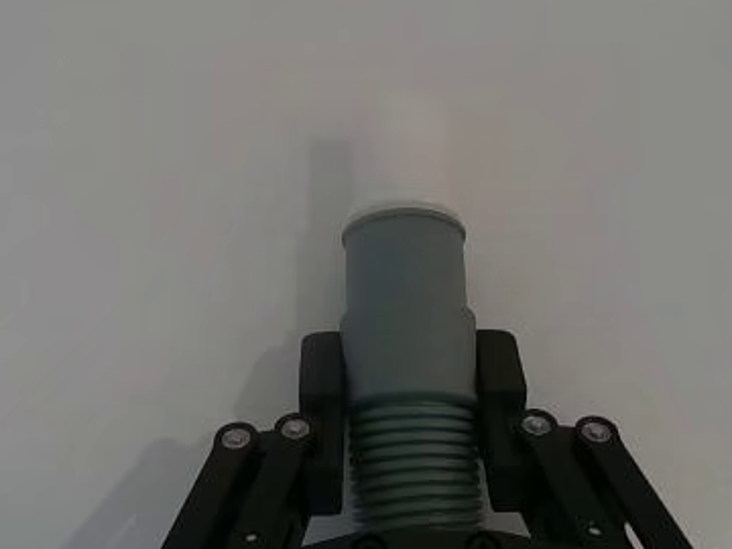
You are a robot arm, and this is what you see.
Straight-line distance, the smooth collar seen at x=405, y=293 to pixel x=11, y=137: 10.5cm.
The distance from the camera to the smooth collar seen at x=405, y=293 comes out to 16.6cm.
The z-distance from the camera to pixel x=724, y=442 is 18.2cm.
Relative to the camera, pixel x=401, y=340 sits at a depth of 16.3cm.
Pixel x=62, y=198 appears at a camera distance of 19.0cm.
Pixel x=3, y=401 lies at roughly 17.4cm from the camera.
Relative to the camera, pixel x=543, y=118 sits at a depth of 20.8cm.
